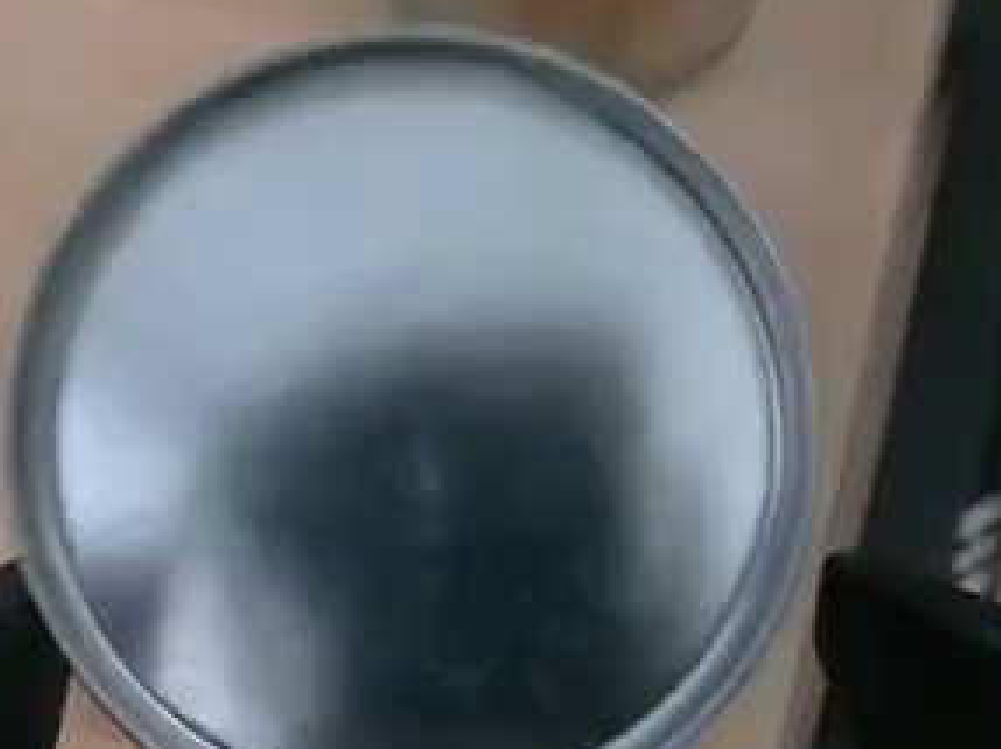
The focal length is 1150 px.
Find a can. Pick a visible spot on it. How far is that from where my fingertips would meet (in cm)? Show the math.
Where the fingertips would meet: pixel (468, 592), depth ≈ 10.9 cm
Can: pixel (414, 411), depth ≈ 9.6 cm
Ahead = object depth − fingertip depth = 9.6 − 10.9 = -1.3 cm
Right of the fingertips ≈ -0.6 cm
Down from the fingertips ≈ -1.7 cm
Total distance = √(ahead² + right² + down²) = √((-1.3)² + (-0.6)² + (-1.7)²) = 2.2 cm
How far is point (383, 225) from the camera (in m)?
0.10
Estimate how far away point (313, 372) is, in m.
0.10
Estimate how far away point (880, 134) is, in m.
0.20
